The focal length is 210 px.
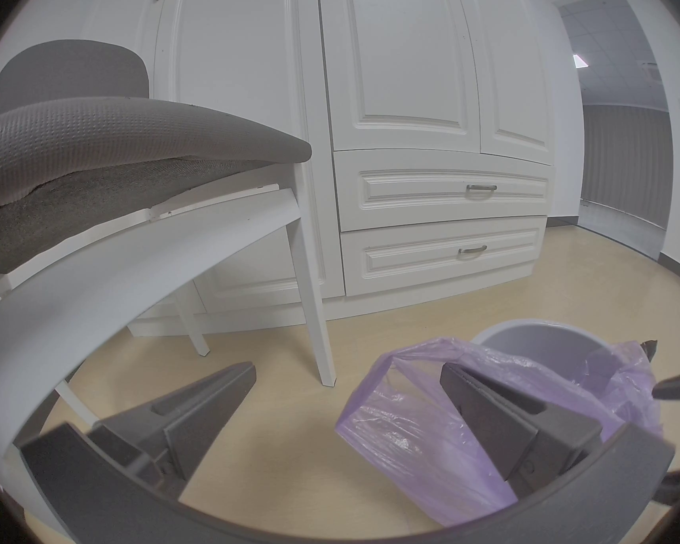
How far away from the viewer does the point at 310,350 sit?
50.9 centimetres

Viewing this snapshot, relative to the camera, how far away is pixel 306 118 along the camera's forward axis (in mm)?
361

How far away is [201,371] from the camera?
44.8 centimetres

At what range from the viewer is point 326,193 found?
43.8 centimetres

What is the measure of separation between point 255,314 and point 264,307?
40 millimetres

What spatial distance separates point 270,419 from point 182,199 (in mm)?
435

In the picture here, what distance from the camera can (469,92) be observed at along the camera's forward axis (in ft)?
1.164

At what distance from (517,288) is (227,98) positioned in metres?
1.040

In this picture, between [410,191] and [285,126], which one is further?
[410,191]

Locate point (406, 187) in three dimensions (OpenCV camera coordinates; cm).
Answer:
(15.6, -19.9, 44.8)

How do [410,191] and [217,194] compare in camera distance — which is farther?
[410,191]

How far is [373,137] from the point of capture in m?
0.394

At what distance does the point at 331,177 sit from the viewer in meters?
0.422

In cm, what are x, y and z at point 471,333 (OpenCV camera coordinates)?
(35.2, 16.8, 48.0)

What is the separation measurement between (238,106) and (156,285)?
0.446 metres

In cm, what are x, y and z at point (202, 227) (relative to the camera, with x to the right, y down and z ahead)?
(-8.8, -2.8, 11.5)

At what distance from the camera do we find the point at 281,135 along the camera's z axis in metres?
0.158

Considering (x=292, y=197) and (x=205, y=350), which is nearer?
(x=292, y=197)

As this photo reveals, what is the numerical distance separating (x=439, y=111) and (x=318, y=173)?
1.097 feet

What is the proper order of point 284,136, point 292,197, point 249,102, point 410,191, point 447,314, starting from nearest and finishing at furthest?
1. point 284,136
2. point 292,197
3. point 249,102
4. point 410,191
5. point 447,314

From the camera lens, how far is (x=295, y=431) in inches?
12.64

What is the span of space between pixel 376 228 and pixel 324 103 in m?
0.306

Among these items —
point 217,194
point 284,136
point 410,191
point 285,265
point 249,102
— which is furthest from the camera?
point 285,265
